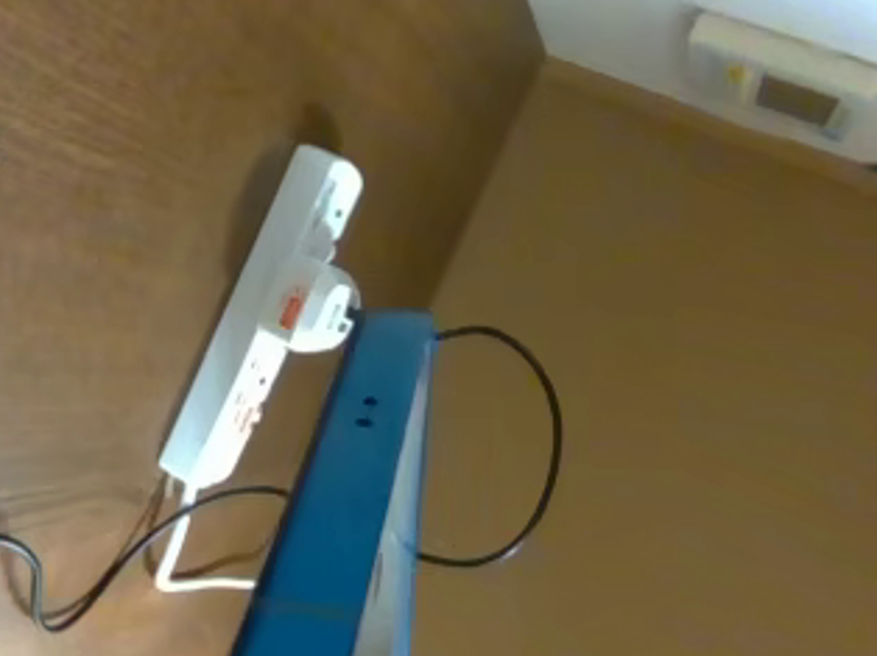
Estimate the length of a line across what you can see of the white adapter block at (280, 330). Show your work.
Real size: about 20.4 cm
Endpoints: (211, 485), (353, 169)
Apparent size = sqrt((353 - 211)^2 + (485 - 169)^2) = 346 px
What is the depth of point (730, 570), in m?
0.779
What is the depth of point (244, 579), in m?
0.769
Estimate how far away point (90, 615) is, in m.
0.549
